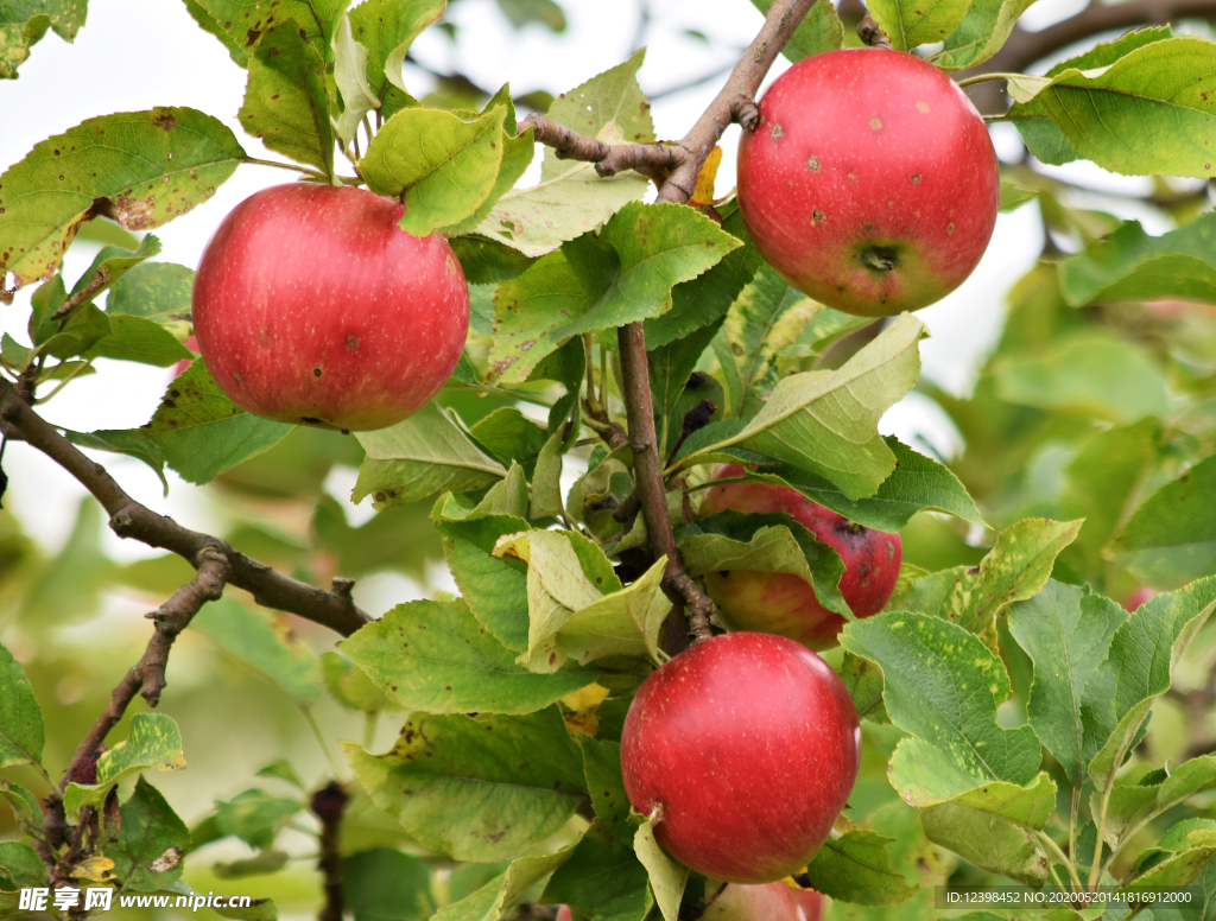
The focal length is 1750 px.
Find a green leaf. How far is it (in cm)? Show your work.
Pixel: (451, 662)
Edges: (344, 641), (593, 681)
Size in pixels = sqrt((593 - 344)**2 + (681 - 641)**2) = 252 px
Actual size ~ 7.0 cm
Distance = focal length * actual size / size in pixels = 1750 * 7.0 / 252 = 48.6 cm
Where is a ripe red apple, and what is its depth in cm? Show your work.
Pixel: (328, 309)
Edges: (200, 272), (462, 348)
Size in pixels = sqrt((462 - 200)**2 + (348 - 272)**2) = 273 px
Actual size ~ 7.1 cm
Distance = focal length * actual size / size in pixels = 1750 * 7.1 / 273 = 45.5 cm
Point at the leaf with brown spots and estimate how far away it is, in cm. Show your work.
Pixel: (476, 781)
Edges: (360, 781), (584, 781)
Size in pixels = 584 - 360 = 224 px
Actual size ~ 6.6 cm
Distance = focal length * actual size / size in pixels = 1750 * 6.6 / 224 = 51.6 cm
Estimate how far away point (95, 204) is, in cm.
46.7
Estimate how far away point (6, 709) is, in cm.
52.0
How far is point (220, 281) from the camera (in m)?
0.460
